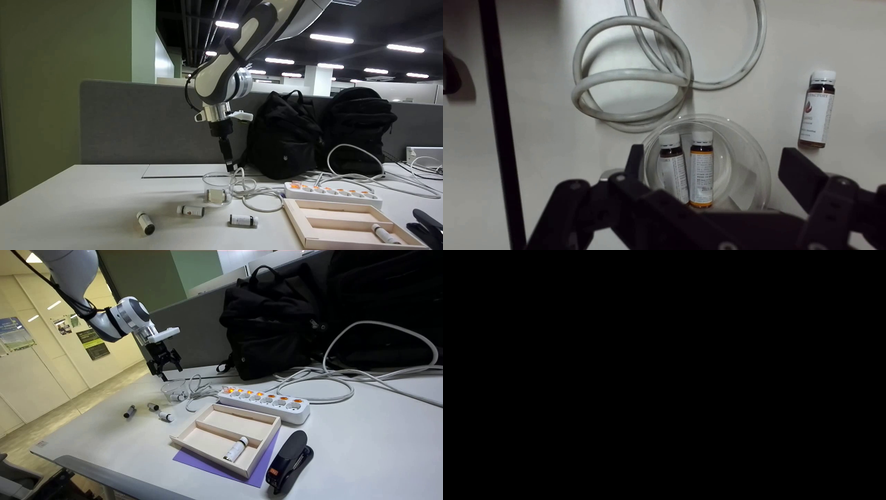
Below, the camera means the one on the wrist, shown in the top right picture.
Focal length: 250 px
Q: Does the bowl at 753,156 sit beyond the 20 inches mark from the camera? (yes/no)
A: No.
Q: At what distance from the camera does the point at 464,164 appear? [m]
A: 0.277 metres.
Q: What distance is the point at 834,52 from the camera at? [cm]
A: 27.2 centimetres.
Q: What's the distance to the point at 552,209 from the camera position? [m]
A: 0.093 metres.
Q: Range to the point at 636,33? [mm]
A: 263 millimetres.
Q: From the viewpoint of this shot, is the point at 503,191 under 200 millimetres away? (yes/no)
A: No.
